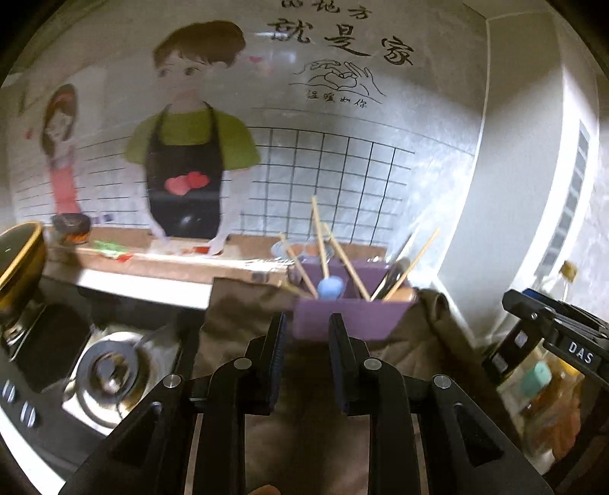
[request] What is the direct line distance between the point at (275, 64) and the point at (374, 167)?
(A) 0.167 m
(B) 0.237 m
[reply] B
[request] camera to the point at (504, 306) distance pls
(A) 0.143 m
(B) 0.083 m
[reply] A
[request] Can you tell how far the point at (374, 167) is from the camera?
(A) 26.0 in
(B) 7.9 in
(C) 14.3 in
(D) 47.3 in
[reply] C
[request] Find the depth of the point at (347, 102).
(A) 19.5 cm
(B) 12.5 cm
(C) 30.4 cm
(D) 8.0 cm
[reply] C
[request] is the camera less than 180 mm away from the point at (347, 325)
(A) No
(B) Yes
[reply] A
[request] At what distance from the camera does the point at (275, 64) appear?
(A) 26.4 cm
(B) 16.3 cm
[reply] A
